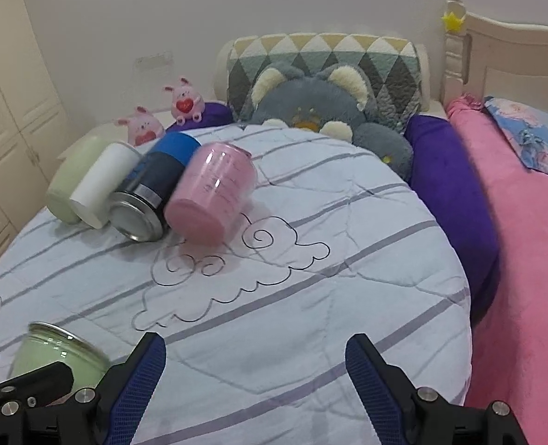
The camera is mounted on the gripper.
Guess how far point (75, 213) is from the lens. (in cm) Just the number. 28.5
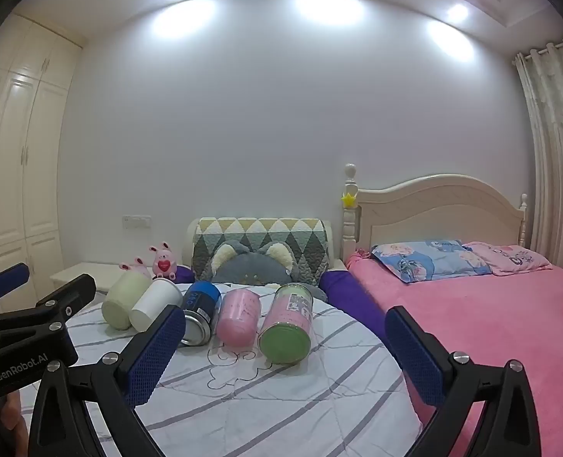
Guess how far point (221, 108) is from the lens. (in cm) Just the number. 118.8
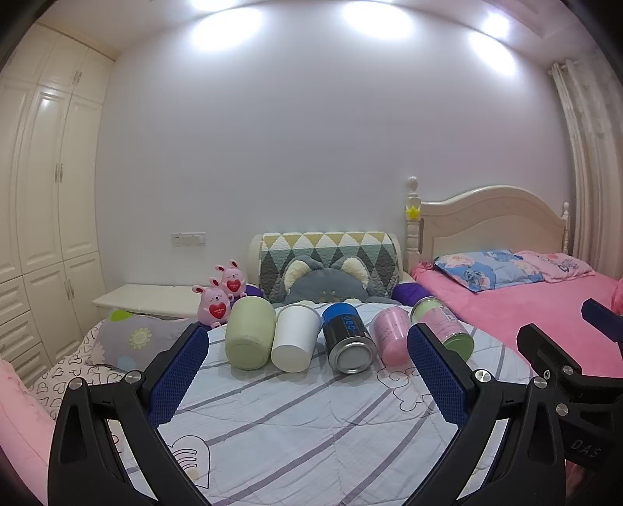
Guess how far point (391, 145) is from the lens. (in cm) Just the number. 114.6
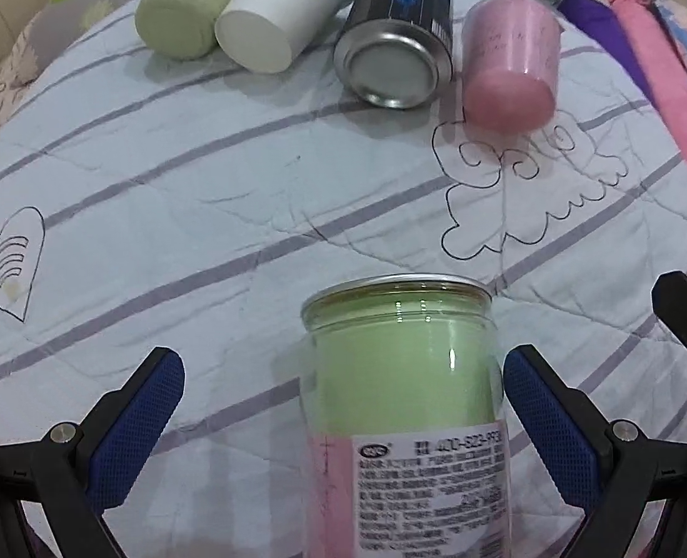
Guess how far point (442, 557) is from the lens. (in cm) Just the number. 7.8
